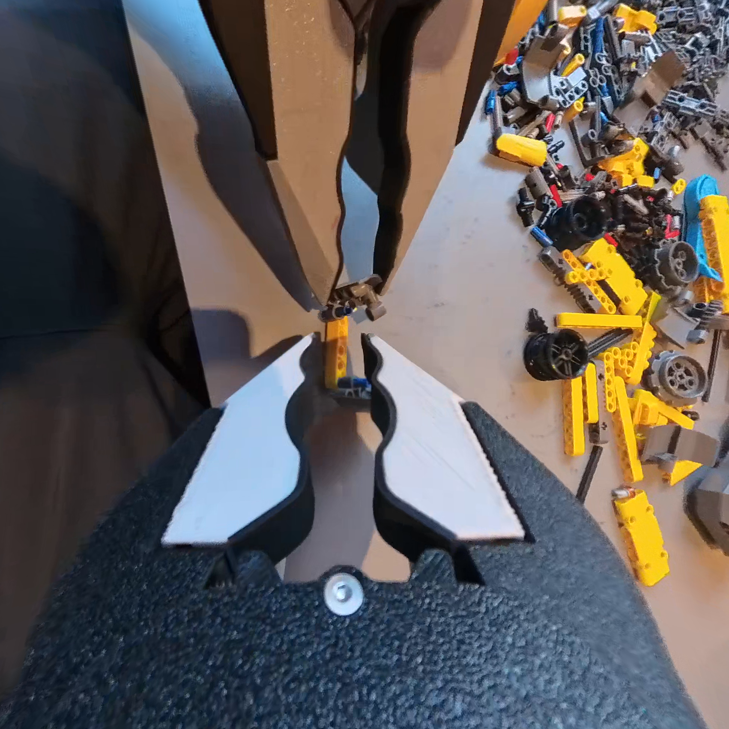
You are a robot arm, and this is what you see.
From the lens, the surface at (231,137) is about 18 centimetres away.
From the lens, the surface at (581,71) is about 26 centimetres away.
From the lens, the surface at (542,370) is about 22 centimetres away.
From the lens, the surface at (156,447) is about 23 centimetres away.
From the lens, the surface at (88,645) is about 5 centimetres away.
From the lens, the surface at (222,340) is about 17 centimetres away.
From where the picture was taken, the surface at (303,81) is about 10 centimetres away.
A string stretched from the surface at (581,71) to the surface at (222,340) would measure 31 centimetres.
